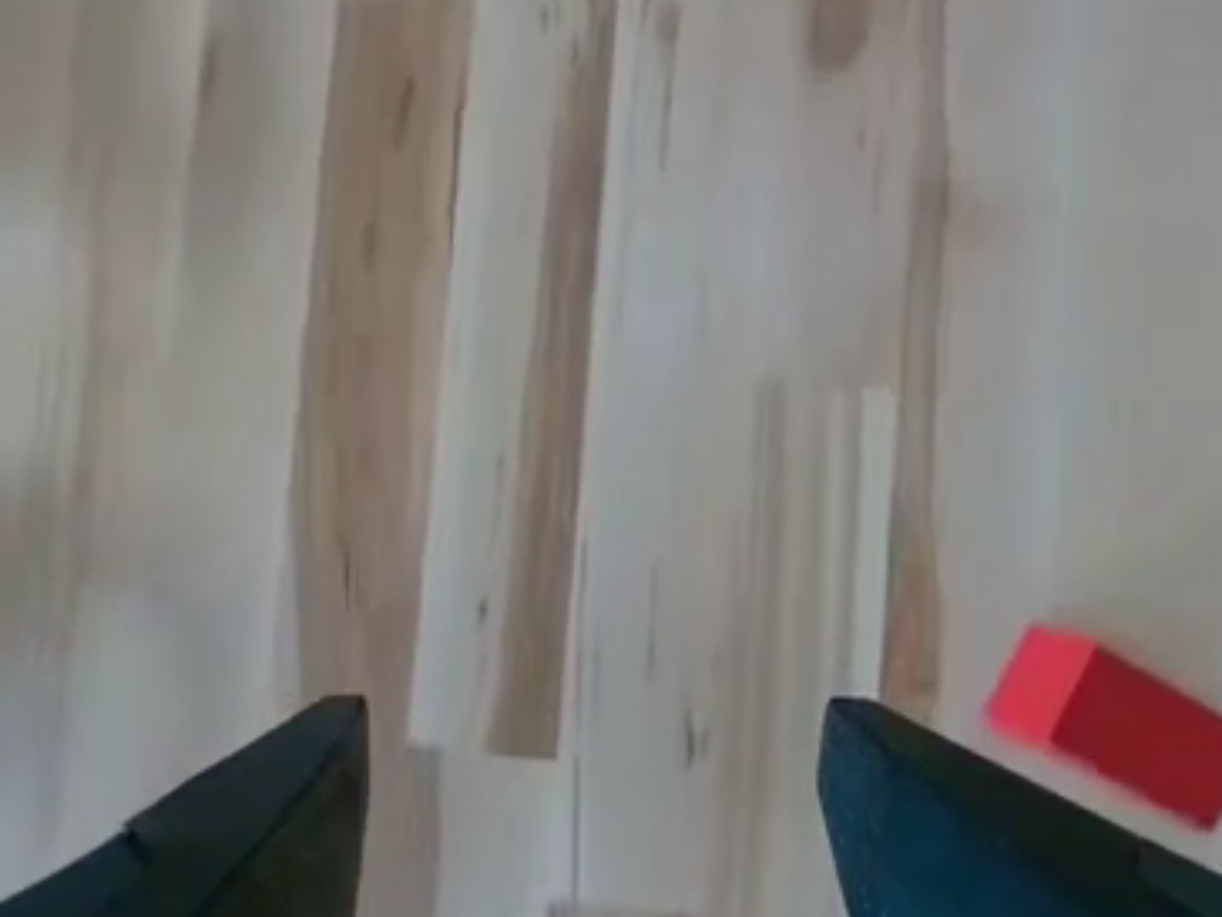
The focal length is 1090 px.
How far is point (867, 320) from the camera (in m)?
0.311
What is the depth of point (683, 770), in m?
0.311
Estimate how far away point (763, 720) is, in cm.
30.9
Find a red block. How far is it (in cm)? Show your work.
Position in the image: (1086, 707)
Opposite edges: (1099, 775), (1147, 672)
Size in the image = √((1147 − 1099)² + (775 − 672)²) = 114 px
Actual size ≈ 3.0 cm
Depth = focal length × actual size / size in the image = 1090 × 3.0 / 114 = 28.7 cm
